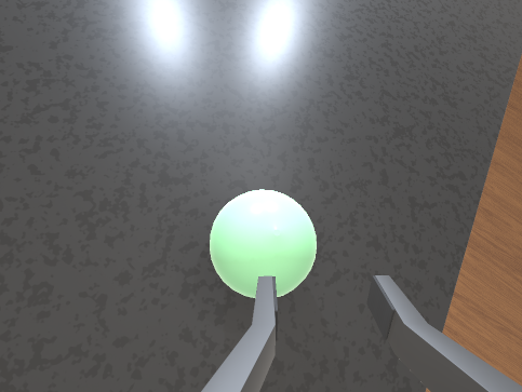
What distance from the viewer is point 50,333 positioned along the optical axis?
0.15 meters

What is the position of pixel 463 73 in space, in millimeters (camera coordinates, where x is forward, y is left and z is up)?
(318, -257, 155)

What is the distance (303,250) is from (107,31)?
0.846 feet

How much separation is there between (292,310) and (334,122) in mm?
175

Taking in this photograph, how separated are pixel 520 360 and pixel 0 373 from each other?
1.51m

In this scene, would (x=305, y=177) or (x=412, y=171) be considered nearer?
(x=305, y=177)

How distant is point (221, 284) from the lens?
7.05 inches

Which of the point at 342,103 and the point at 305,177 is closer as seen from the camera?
the point at 305,177

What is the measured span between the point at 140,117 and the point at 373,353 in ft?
0.84

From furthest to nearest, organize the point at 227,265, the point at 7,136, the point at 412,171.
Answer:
1. the point at 412,171
2. the point at 7,136
3. the point at 227,265

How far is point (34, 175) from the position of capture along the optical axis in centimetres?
17.6

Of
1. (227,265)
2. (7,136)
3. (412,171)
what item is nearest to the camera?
(227,265)

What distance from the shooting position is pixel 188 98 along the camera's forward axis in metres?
0.22

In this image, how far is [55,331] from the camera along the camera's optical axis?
0.15 m

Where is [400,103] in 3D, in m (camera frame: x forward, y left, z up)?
(0.276, -0.154, 0.101)

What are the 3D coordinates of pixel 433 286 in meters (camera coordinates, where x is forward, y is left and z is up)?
(0.213, -0.144, -0.076)

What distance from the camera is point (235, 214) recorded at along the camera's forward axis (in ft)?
0.45

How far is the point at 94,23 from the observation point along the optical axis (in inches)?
8.91

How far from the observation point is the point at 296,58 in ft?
0.87

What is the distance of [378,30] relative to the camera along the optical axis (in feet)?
1.02

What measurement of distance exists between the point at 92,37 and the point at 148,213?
0.17 m

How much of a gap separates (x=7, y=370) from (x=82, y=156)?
13.4 centimetres
